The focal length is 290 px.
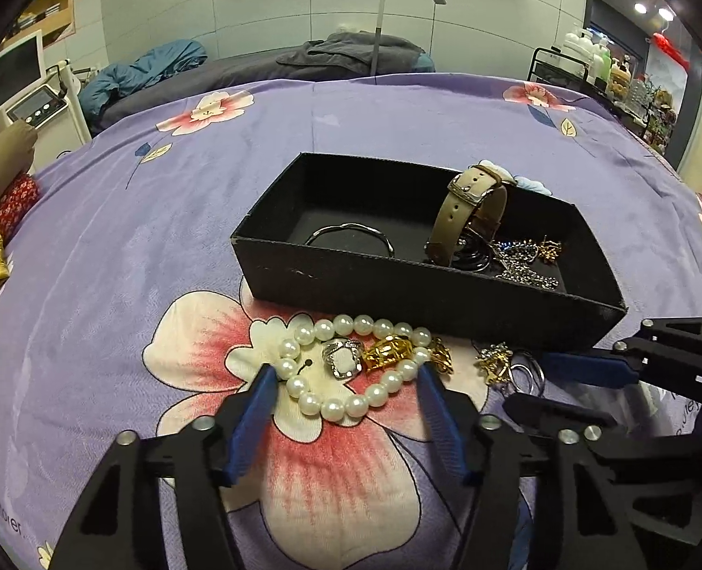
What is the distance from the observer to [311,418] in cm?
10.7

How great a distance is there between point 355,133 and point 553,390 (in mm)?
296

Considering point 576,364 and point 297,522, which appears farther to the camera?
point 576,364

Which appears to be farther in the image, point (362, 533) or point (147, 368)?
point (147, 368)

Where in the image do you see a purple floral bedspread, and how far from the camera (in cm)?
(139, 240), 17.6 cm

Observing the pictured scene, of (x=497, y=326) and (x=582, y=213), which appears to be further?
(x=582, y=213)

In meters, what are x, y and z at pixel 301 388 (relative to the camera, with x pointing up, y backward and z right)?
(-0.044, -0.115, -0.021)

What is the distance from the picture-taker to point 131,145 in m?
0.30

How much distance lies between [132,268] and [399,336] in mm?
182

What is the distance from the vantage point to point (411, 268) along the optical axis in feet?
0.35

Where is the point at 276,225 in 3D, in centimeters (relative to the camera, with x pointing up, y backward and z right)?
(3.5, -15.9, -4.3)

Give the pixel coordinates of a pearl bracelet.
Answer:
(349, 366)

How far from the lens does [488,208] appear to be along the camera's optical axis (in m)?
0.16

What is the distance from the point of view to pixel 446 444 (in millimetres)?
77

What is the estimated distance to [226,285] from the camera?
0.15 metres

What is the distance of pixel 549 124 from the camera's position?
332mm

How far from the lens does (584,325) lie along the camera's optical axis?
0.331ft

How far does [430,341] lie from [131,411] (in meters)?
0.15

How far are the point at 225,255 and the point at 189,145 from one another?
23.2 cm
